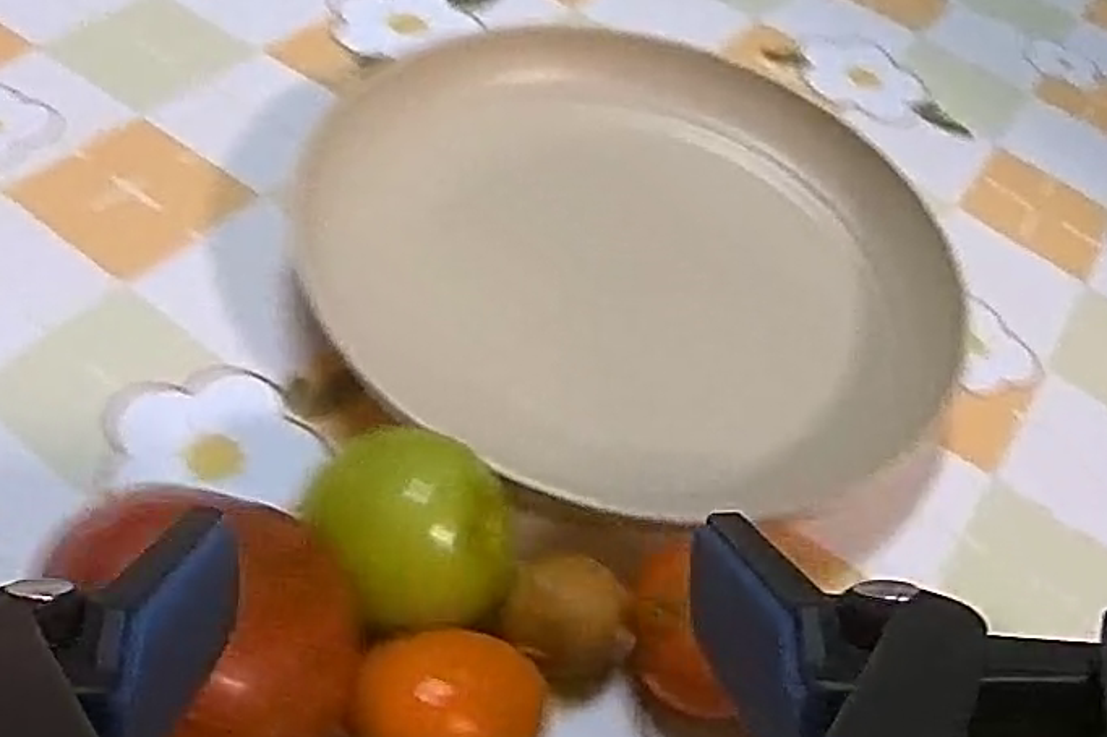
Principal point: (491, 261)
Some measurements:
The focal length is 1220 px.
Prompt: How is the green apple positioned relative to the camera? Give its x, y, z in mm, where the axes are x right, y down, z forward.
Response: [-11, 50, 239]

